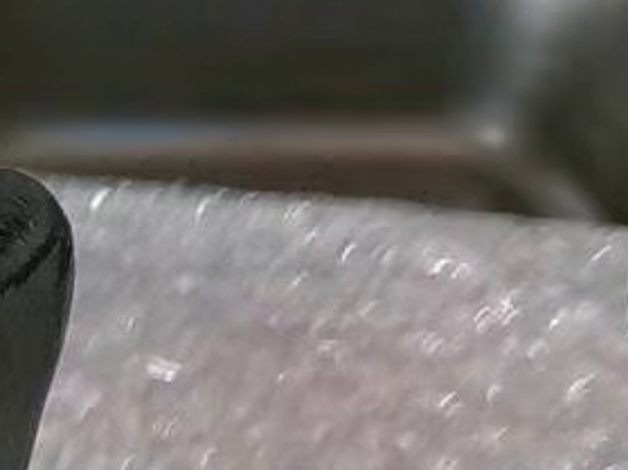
Compute the depth of pixel (588, 210) in camera coordinates.
54.0 cm
depth of pixel (318, 115)
56.5 cm
I'm trying to tell which is farther from the camera, pixel (485, 268) or pixel (527, 93).
pixel (527, 93)
Estimate the distance between the camera and pixel (550, 104).
56.1 cm
what depth is pixel (388, 86) at
56.3 cm
